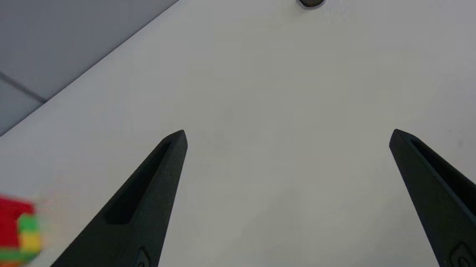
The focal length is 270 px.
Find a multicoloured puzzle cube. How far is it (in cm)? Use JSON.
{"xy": [16, 230], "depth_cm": 25.3}
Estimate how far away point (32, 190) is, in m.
0.290
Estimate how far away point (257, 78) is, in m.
0.305
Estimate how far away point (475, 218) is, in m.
0.072
